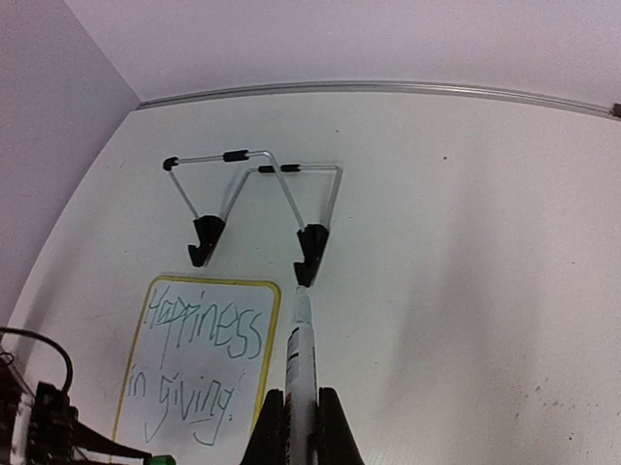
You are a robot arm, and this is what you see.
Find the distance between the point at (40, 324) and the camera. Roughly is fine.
51 centimetres
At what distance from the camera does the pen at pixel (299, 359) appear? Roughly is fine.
11 centimetres
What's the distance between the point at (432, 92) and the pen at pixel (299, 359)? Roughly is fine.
51 centimetres
